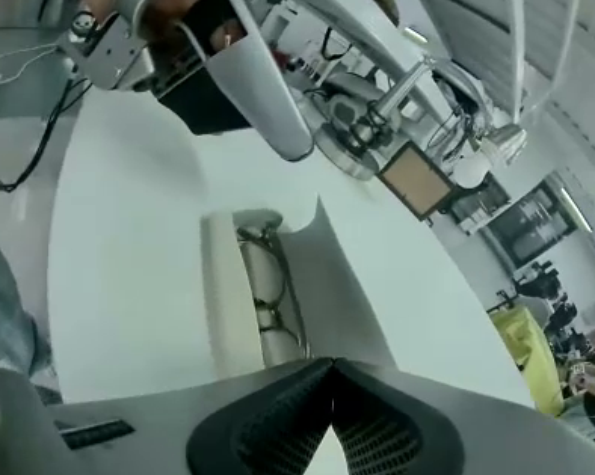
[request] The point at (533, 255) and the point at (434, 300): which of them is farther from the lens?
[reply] The point at (533, 255).
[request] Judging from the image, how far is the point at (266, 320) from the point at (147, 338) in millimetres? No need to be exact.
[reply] 72 mm.
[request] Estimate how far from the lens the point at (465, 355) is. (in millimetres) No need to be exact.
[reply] 260 mm.
